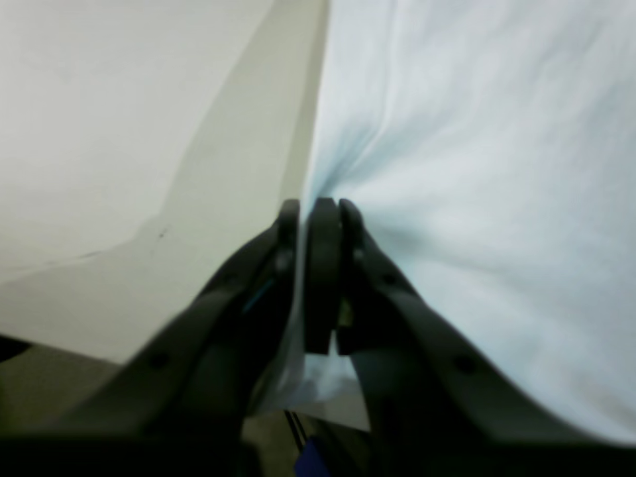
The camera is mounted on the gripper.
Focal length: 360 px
sensor-to-T-shirt @ x=519, y=199 distance (meters) = 0.166
distance from camera to point x=226, y=163 (meters) = 0.159
point x=124, y=429 range from camera (meters) = 0.049
point x=264, y=21 observed depth (meters) = 0.149
real distance point x=46, y=36 to the T-shirt @ x=519, y=199 (meters) = 0.203
